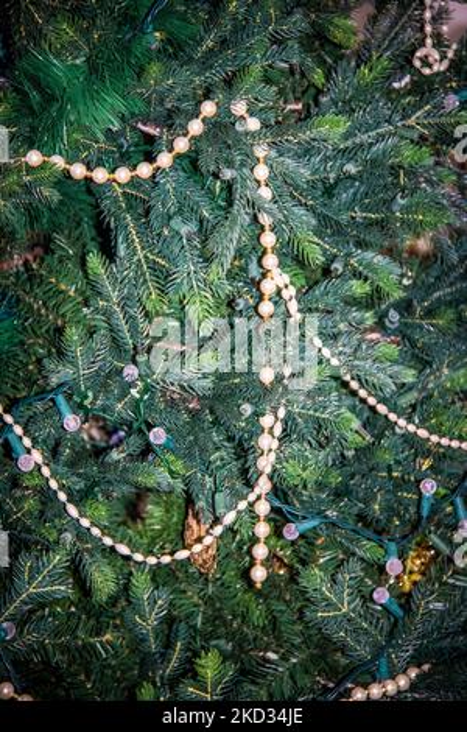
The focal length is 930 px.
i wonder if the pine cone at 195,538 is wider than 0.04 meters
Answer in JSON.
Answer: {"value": false}
